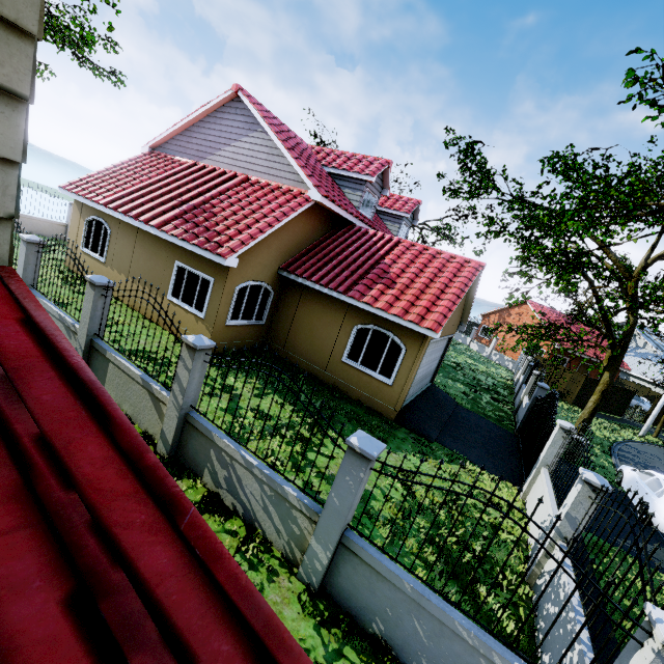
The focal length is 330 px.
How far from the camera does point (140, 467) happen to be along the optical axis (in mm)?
1035

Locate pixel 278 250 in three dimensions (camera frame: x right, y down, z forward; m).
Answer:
(-1.95, -2.97, 12.12)

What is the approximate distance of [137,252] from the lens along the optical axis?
41.7ft

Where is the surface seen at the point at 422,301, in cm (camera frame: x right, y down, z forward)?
(296, -100, 1082)

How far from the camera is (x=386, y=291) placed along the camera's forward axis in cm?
1133

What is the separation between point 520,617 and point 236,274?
10.6 metres

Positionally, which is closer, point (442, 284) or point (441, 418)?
point (442, 284)

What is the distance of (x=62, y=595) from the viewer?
719mm

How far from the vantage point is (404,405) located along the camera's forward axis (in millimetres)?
11766

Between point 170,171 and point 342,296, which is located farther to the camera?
point 170,171

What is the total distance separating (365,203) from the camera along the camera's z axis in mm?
16172

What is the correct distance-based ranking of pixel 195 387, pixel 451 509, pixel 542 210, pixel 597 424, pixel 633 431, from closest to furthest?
pixel 195 387, pixel 451 509, pixel 542 210, pixel 597 424, pixel 633 431

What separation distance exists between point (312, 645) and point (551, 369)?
30.2 m

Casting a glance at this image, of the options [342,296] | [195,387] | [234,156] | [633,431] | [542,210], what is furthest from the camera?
[633,431]

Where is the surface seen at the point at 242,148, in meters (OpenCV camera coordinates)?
(-3.77, -7.69, 13.95)

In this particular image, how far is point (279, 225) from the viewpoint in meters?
11.2

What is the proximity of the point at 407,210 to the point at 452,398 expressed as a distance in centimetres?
1169

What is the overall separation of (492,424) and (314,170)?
1317cm

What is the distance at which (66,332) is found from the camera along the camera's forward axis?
7.91m

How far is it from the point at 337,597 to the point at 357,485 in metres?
1.77

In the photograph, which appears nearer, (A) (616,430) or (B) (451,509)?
(B) (451,509)

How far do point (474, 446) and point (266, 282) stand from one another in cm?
941

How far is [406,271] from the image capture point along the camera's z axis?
12125mm
